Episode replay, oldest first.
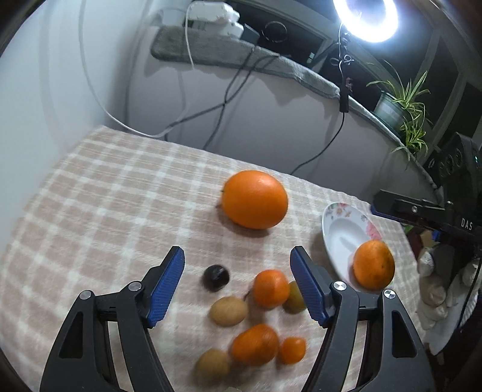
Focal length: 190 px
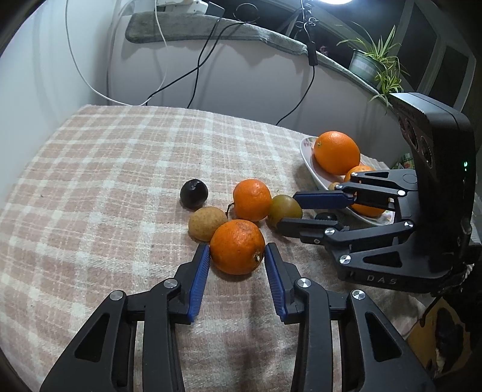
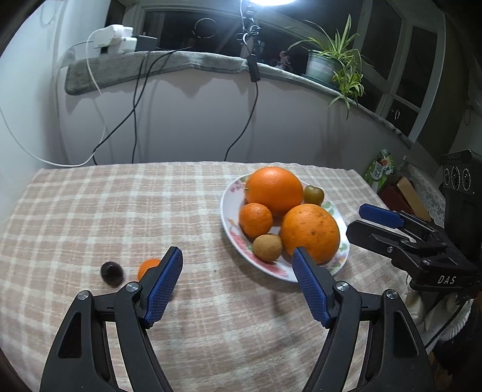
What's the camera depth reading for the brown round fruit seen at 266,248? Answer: ~6.6 inches
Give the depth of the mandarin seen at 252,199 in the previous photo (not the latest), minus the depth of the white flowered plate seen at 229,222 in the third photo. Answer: -2.0 inches
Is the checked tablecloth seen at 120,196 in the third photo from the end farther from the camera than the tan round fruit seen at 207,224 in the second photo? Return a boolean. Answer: true
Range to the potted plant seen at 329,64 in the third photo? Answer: ~16.2 inches
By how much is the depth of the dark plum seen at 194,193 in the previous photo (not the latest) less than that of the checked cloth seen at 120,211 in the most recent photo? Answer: 2.2 inches
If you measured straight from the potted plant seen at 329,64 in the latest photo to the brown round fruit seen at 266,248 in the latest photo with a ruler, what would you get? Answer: ~23.0 inches
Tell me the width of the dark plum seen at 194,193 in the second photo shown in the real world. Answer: ~0.9 inches
